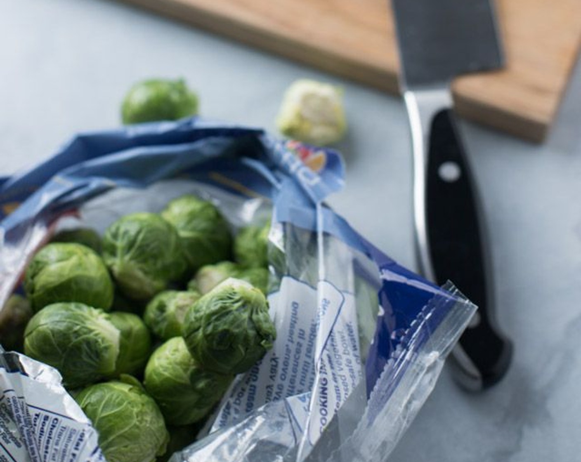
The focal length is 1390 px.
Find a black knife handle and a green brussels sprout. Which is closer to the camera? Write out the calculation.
Black knife handle: pixel (462, 246), depth ≈ 61.0 cm
Green brussels sprout: pixel (229, 328), depth ≈ 51.3 cm
Compare the depths: 51.3 < 61.0
Closer: green brussels sprout
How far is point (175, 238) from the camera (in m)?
0.57
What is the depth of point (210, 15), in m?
0.69
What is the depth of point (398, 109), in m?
0.68
